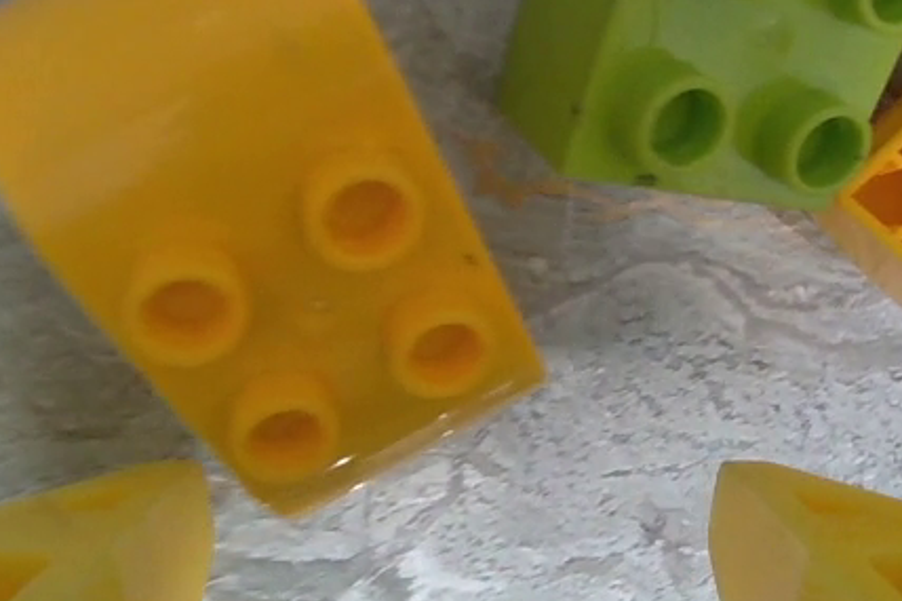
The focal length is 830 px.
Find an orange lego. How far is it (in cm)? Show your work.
Position in the image: (197, 125)
Edge pixels: (78, 299), (419, 118)
Apparent size = sqrt((419 - 78)**2 + (299 - 118)**2) = 386 px
True size ~ 3.1 cm
Distance = focal length * true size / apparent size = 830 * 3.1 / 386 = 6.7 cm
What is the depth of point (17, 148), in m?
0.063
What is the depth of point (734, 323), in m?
0.116
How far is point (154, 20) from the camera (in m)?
0.065
